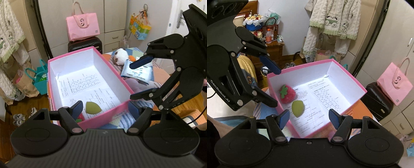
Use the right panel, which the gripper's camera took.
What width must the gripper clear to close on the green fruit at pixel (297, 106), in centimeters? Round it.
4 cm
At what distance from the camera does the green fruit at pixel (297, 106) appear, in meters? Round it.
0.32 m
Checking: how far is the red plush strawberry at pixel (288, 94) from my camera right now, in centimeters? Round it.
32 cm
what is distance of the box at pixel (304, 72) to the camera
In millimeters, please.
364 mm
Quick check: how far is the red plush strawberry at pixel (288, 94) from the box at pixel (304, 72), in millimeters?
106 mm
